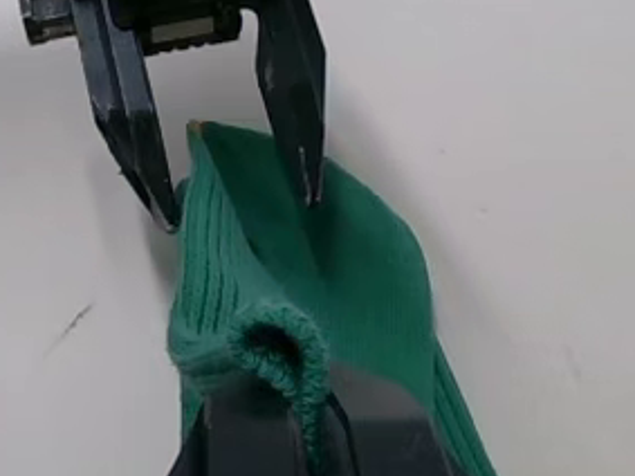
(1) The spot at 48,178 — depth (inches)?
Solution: 10.8 inches.
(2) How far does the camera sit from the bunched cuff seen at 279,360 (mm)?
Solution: 84 millimeters.
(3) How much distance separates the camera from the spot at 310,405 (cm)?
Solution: 7.9 centimeters.
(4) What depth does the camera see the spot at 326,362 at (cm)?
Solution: 8.3 centimeters.
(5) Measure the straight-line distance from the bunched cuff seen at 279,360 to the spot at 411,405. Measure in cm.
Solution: 1.4 centimeters.
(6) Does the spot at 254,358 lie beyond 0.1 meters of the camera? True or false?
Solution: False.
